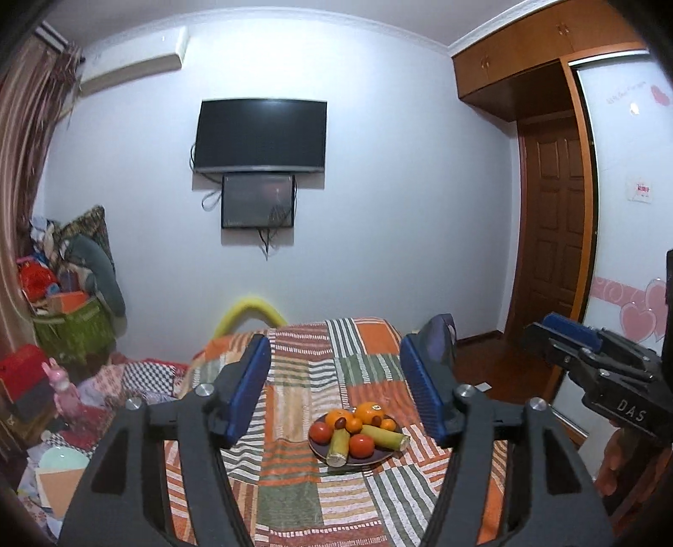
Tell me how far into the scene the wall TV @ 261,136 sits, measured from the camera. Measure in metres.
1.22 metres
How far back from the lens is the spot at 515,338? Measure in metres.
1.93 metres
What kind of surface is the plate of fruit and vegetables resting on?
It's resting on a colorful patchwork-patterned cloth with stripes.
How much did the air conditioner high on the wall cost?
I can't tell its price from the photo.
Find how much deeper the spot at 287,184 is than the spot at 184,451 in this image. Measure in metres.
1.26 metres
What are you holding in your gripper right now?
Nothing.
